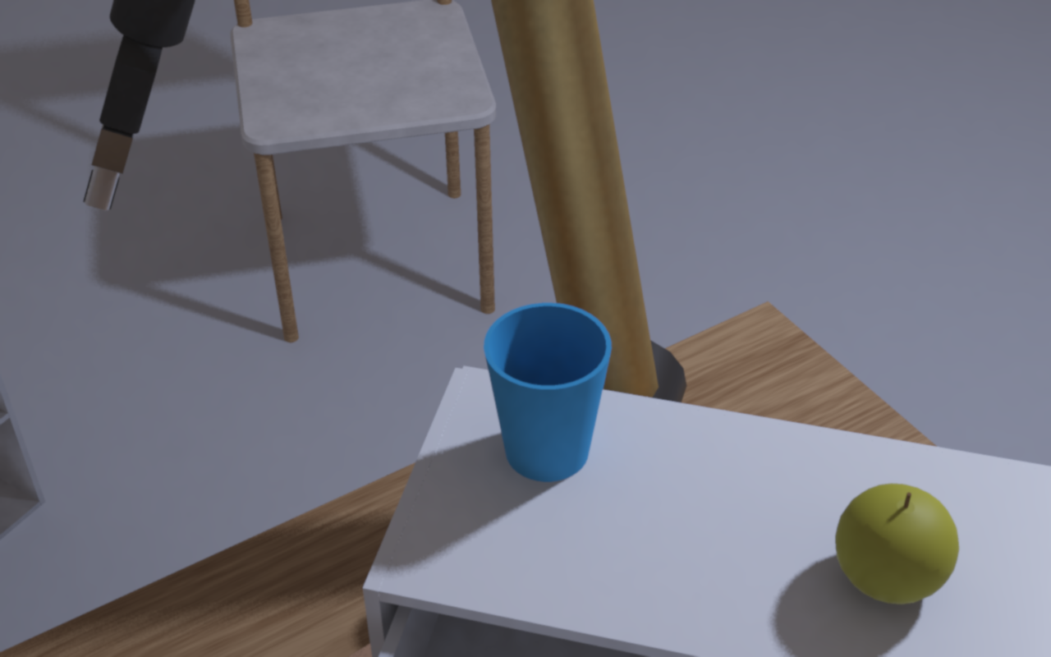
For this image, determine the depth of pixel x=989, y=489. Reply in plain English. The image puts pixel x=989, y=489 at a depth of 86 centimeters.
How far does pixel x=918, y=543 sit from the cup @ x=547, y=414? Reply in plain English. Pixel x=918, y=543 lies at a distance from the cup @ x=547, y=414 of about 21 centimeters.
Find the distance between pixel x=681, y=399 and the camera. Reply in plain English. In this image, the depth of pixel x=681, y=399 is roughly 138 centimeters.
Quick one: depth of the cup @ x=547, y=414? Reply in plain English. Seen from the camera, the cup @ x=547, y=414 lies at a depth of 82 centimeters.
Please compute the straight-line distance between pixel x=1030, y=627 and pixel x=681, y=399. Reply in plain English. The direct distance between pixel x=1030, y=627 and pixel x=681, y=399 works out to 61 centimeters.
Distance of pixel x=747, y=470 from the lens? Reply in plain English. From where the picture was taken, pixel x=747, y=470 is about 87 centimeters away.
